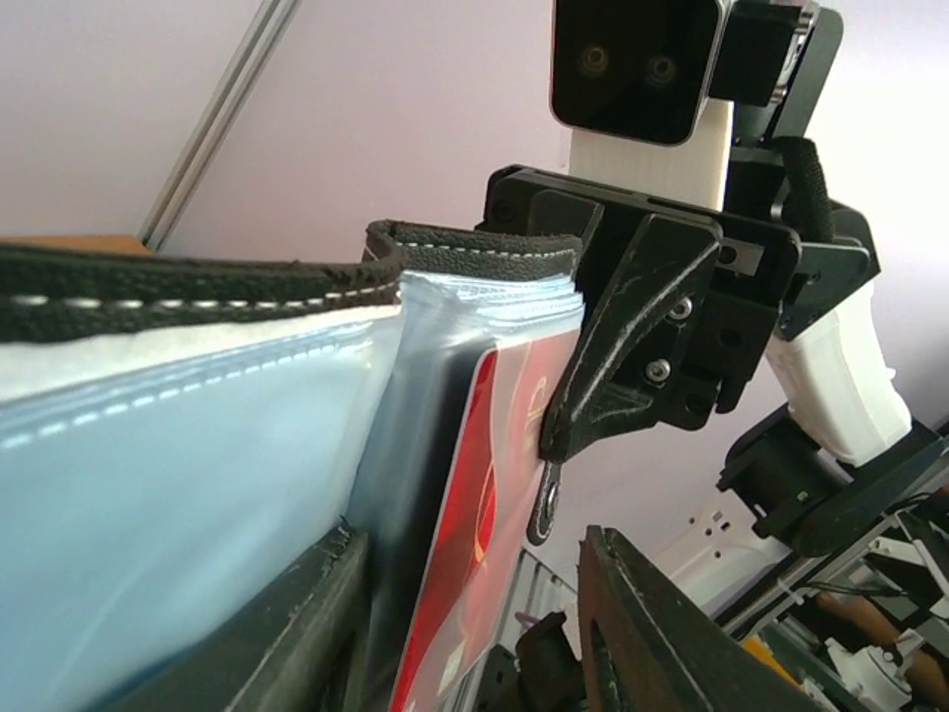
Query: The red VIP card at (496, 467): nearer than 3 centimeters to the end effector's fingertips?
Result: yes
